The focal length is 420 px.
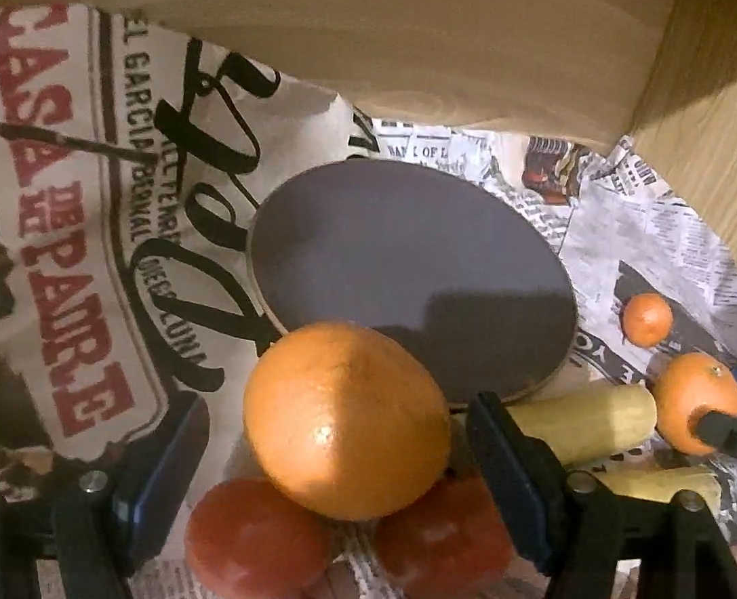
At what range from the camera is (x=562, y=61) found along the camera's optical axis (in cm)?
33.0

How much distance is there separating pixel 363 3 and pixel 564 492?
31.9cm

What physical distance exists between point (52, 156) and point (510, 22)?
1.172ft

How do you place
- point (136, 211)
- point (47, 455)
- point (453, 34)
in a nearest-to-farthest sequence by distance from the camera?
point (47, 455), point (136, 211), point (453, 34)

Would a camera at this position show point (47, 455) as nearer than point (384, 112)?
Yes

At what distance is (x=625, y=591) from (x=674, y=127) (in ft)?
1.470

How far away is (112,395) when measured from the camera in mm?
158

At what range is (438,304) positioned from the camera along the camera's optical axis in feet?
0.757

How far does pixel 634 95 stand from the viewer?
1.232ft

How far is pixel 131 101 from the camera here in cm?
15.9

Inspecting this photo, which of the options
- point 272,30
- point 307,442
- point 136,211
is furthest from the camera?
point 272,30

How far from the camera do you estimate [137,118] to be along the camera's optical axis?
0.165 meters

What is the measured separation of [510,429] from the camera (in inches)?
3.76

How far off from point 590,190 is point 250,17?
1.304 ft

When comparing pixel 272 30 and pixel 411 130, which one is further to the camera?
pixel 411 130

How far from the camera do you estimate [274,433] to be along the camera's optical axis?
4.23 inches

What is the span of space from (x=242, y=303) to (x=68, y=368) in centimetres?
9.6

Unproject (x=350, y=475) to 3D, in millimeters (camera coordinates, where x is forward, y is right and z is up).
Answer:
(103, -4, -46)

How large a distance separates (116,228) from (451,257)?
20.3 cm

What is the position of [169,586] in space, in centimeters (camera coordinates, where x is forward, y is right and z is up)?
(11.0, -6.8, -10.4)

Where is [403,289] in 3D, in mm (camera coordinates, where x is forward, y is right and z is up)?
(235, 20, 6)

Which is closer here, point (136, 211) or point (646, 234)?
point (136, 211)

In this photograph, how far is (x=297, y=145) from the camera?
10.61 inches
